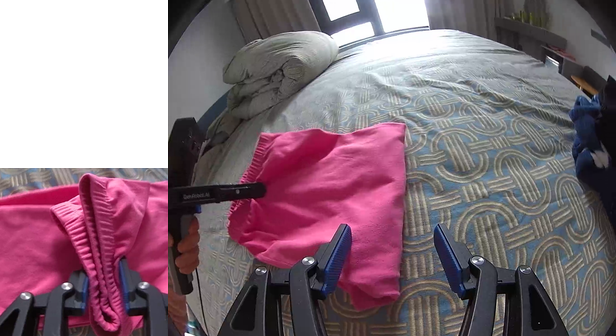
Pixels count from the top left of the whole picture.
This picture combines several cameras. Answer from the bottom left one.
Estimate the distance that separates the surface at (91, 199) and the pink pants at (7, 250).
1: 10.2 centimeters
2: 6.3 centimeters
3: 16.6 centimeters
Answer: 1
Need the farther of the surface at (52, 307) and the surface at (51, 241) from the camera.
1: the surface at (51, 241)
2: the surface at (52, 307)
Answer: 1
What's the distance to the surface at (86, 326) from the camera position?
1: 7.2 centimeters
2: 3.6 centimeters
3: 14.4 centimeters
Answer: 3
Work out how far the pink pants at (7, 250) is from the camera's viewpoint.
1: 13.1 centimeters
2: 6.1 centimeters
Answer: 1
At what distance from the camera does the surface at (57, 281) appear?
1: 7.7 centimeters
2: 44.8 centimeters
3: 24.9 centimeters
4: 13.8 centimeters
Answer: 4
The surface at (111, 221) and the surface at (153, 292): which one is nearer to the camera?
1: the surface at (153, 292)
2: the surface at (111, 221)
Answer: 1
Looking at this photo, what's the depth of the surface at (91, 199)?
1: 22.2 centimeters
2: 10.7 centimeters
Answer: 2
